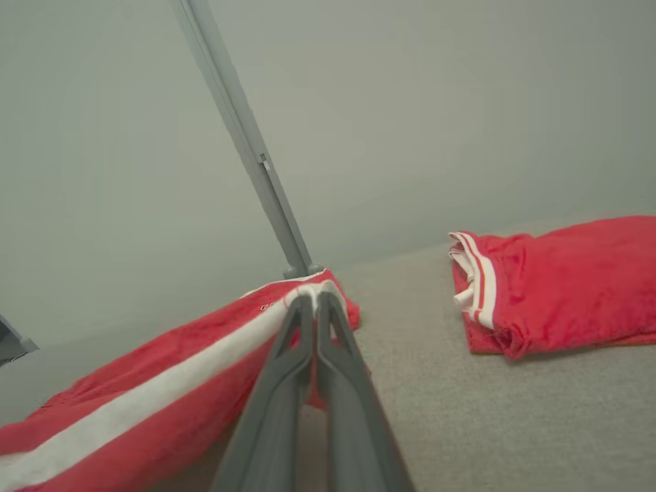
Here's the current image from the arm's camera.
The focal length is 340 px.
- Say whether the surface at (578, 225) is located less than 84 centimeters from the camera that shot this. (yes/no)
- Yes.
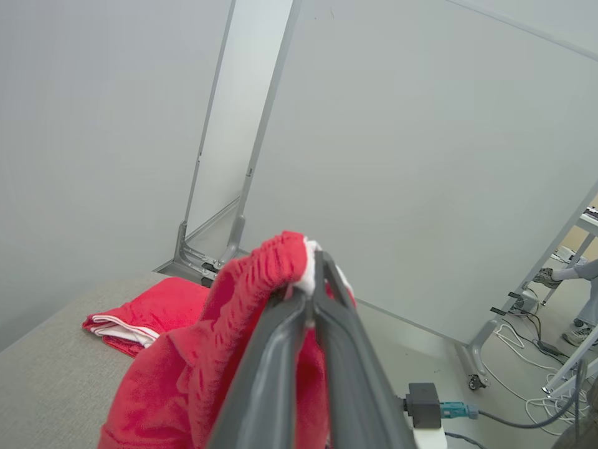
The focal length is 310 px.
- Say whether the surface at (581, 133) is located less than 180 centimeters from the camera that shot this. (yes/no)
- Yes.
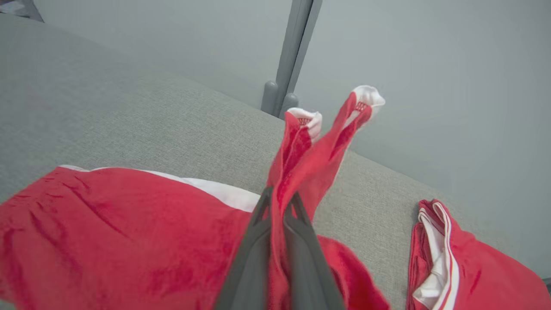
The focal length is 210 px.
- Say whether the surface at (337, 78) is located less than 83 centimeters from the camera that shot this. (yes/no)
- Yes.
